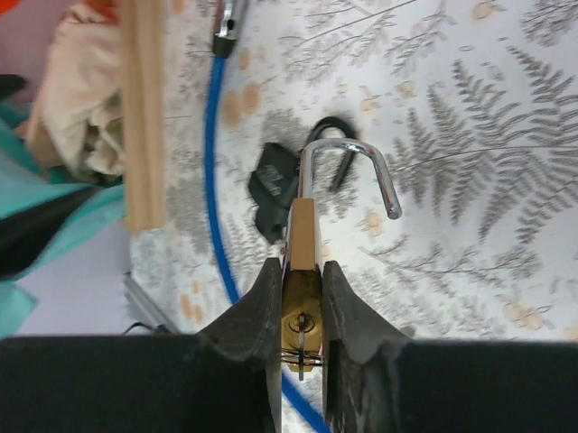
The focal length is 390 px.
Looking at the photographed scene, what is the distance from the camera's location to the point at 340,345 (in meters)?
0.070

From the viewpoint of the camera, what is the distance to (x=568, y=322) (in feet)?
0.596

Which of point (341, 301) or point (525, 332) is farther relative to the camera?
point (525, 332)

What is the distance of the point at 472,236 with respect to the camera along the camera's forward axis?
21.6cm

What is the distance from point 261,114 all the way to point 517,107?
22.8 centimetres

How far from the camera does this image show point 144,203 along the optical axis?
57.1 centimetres

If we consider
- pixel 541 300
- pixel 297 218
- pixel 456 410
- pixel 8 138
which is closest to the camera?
pixel 456 410

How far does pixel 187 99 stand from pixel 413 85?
327 mm

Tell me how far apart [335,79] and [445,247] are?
0.145 m

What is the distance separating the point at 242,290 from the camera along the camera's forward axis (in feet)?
1.420

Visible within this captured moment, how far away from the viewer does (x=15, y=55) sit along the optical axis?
0.621 metres

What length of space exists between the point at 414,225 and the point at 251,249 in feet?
0.663

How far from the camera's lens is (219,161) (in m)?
0.438

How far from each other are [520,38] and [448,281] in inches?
5.36

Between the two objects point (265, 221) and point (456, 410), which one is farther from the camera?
point (265, 221)

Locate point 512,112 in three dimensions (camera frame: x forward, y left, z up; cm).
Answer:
(19.2, -11.3, 5.3)

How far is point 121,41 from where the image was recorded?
1.618 ft

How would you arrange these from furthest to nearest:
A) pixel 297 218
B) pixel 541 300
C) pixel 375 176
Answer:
pixel 375 176, pixel 541 300, pixel 297 218

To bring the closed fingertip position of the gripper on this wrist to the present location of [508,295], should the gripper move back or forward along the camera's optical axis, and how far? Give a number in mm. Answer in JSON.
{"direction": "forward", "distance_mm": 55}

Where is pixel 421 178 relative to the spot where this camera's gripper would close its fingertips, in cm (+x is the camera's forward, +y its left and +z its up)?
(9.0, -7.6, 4.4)

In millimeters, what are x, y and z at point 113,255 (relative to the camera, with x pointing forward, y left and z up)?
(807, 356, -80)

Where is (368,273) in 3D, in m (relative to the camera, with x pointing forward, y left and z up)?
(0.282, -0.058, -0.042)

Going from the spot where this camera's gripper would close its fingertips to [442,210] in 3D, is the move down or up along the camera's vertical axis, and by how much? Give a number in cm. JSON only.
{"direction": "up", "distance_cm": 2.4}

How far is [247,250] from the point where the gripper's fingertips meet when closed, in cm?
27.2

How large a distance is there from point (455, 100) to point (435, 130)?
20 mm

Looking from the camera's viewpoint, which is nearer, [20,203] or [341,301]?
[341,301]

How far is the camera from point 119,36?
0.517 m
